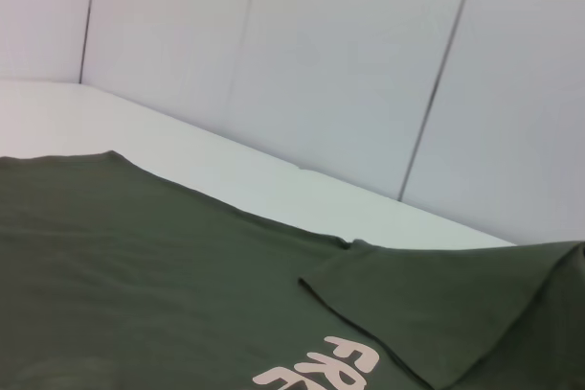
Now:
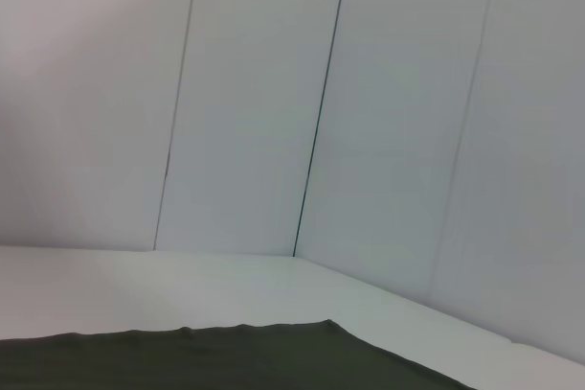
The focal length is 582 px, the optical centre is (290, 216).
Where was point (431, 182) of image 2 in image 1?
[226, 4]
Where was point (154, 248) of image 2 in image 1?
out of view
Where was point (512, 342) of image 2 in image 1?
[296, 169]
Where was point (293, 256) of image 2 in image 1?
[79, 83]
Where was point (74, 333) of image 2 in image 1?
out of view
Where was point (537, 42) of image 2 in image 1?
out of view
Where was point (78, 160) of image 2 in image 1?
out of view
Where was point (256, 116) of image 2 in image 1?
out of view
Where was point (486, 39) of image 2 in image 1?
out of view
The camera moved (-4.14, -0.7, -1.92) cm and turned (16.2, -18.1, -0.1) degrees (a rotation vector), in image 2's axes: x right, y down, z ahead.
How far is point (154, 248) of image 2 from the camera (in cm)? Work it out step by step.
In image 1: out of view, so can't triangulate
Estimated depth ~ 118.9 cm
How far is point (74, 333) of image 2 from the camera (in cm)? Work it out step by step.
In image 1: out of view, so can't triangulate
Estimated depth ~ 64.5 cm
